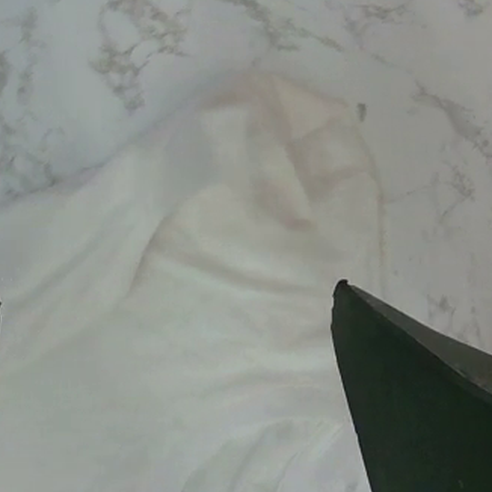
Range to the white cloth at (165,433), in m?
=> ~0.353 metres.
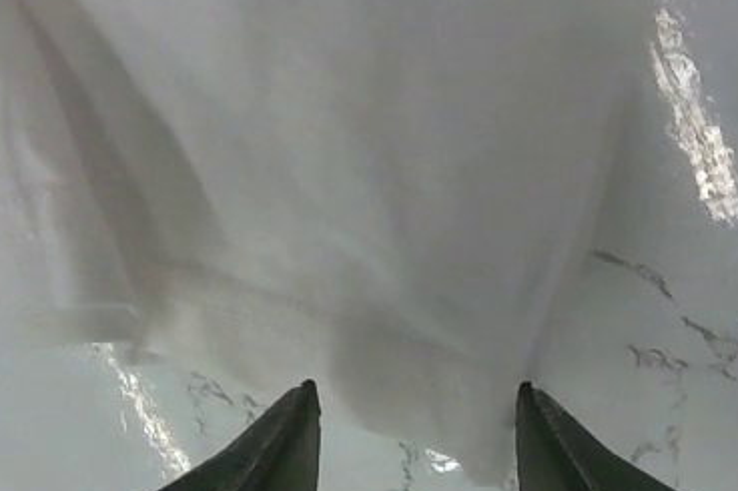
Range to the white cloth at (285,73), in m?
=> ~0.150 metres.
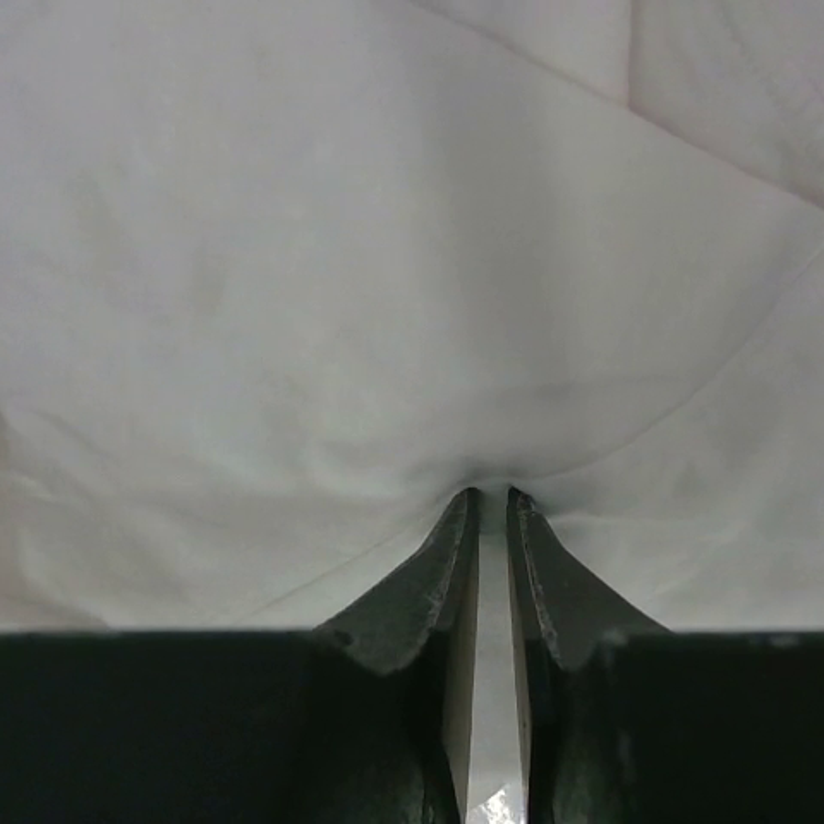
Range to the white cloth at (311,266), in m?
=> ~0.136 metres.
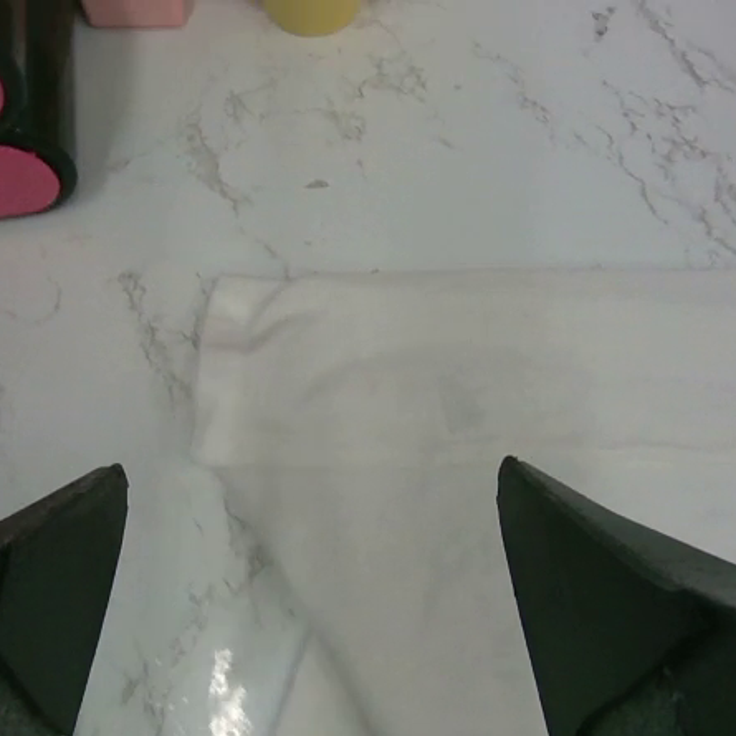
Range to the white cloth at (364,404), in m?
=> ~0.310 metres.
